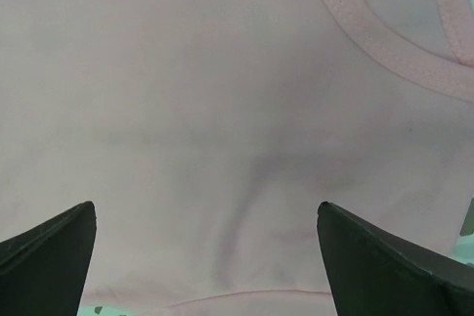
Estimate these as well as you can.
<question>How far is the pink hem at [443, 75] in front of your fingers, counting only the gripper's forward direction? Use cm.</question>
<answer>6.3 cm</answer>
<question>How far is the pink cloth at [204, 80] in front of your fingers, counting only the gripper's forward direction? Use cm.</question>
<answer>8.6 cm</answer>
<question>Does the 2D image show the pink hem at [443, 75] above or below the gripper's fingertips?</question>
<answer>Above</answer>
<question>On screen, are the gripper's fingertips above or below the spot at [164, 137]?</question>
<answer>Below</answer>
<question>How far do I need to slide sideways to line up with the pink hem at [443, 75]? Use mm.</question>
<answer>Right 110 mm</answer>
